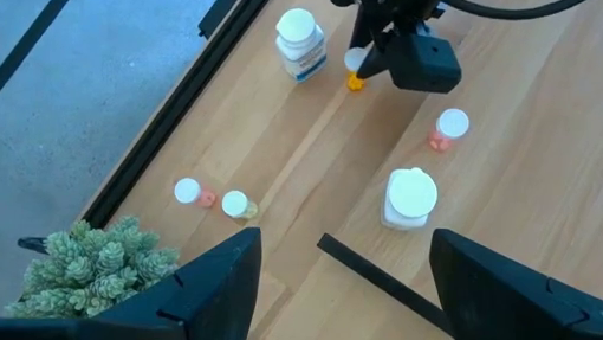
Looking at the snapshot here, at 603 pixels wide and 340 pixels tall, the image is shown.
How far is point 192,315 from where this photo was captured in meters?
0.063

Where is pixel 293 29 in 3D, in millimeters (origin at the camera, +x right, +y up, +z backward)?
(-8, 149, -411)

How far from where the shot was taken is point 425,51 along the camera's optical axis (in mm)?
306

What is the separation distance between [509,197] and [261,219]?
0.271 m

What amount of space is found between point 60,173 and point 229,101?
4.052ft

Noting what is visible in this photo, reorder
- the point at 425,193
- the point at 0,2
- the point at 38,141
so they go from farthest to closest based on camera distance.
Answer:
the point at 0,2 > the point at 38,141 > the point at 425,193

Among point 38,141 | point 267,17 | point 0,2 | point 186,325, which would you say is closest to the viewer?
point 186,325

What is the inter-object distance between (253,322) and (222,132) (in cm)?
23.3

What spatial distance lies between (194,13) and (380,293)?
1394mm

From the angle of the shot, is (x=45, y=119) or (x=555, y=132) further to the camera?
(x=45, y=119)

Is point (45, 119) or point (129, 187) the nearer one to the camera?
point (129, 187)

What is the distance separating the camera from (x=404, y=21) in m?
0.327

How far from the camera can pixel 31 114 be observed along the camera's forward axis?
4.971 ft

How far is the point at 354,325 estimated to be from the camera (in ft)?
1.363

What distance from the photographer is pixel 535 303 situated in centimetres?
6.2

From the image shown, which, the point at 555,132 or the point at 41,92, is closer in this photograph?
the point at 555,132

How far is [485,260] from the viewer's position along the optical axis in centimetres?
8.1

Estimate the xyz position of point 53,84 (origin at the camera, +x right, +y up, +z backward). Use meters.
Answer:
(-0.973, 0.334, -1.529)

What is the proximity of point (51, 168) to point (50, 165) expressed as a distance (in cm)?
1.5

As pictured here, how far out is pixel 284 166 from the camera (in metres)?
0.467

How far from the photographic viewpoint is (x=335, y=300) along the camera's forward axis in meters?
0.424

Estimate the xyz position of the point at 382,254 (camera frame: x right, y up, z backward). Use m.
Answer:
(0.083, -0.086, -0.385)

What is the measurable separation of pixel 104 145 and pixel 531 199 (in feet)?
4.673
